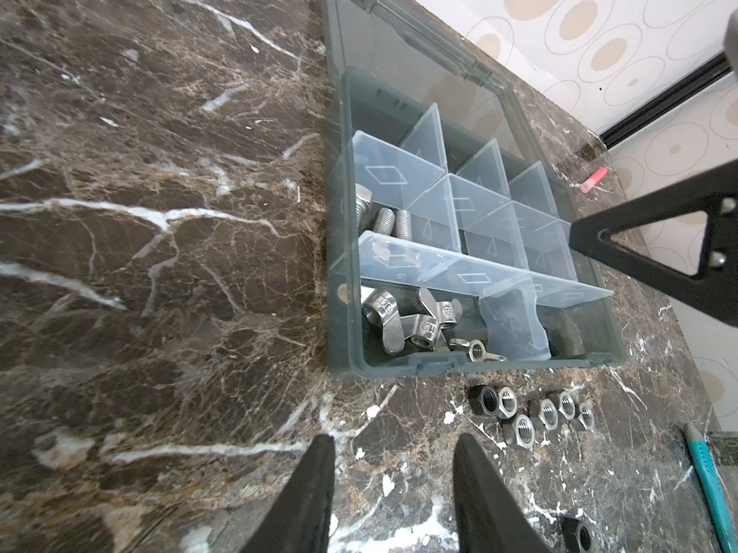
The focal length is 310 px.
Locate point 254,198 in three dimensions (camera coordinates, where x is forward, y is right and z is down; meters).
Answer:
(0.207, -0.073, -0.047)

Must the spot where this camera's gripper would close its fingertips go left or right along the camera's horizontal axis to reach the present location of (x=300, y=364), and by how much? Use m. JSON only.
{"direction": "left", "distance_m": 0.047}

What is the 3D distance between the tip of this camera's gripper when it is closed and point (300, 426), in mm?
96

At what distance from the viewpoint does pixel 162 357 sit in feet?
0.51

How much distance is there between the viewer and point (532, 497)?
23.6cm

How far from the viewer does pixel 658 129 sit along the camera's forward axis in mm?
642

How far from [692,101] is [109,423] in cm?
99.7

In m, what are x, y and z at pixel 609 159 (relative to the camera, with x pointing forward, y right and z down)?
(0.653, 0.540, -0.246)

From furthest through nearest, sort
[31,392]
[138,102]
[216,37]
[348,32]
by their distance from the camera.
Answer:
[348,32] > [216,37] > [138,102] > [31,392]

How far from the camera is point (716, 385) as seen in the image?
525mm

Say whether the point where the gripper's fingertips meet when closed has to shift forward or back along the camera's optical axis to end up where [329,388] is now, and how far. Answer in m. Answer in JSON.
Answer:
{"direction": "forward", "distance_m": 0.095}

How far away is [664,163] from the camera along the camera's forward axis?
0.63m

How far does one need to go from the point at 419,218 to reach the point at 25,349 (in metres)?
0.22

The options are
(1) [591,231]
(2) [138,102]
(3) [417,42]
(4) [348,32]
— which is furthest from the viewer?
(3) [417,42]

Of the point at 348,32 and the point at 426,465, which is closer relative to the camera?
the point at 426,465

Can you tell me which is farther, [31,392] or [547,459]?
[547,459]

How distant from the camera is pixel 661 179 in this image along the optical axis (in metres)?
0.63

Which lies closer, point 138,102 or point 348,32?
point 138,102

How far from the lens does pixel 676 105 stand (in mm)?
610

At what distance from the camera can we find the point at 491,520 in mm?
61

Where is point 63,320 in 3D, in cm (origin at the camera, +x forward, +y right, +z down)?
(14.5, -13.1, 1.8)

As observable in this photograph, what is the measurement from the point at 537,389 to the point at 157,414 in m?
0.29

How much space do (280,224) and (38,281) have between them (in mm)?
111

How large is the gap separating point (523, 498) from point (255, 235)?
0.876 feet

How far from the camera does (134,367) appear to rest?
0.495ft

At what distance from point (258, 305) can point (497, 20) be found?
575mm

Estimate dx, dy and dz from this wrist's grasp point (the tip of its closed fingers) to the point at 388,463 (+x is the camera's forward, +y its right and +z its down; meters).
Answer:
(0.097, 0.005, 0.057)
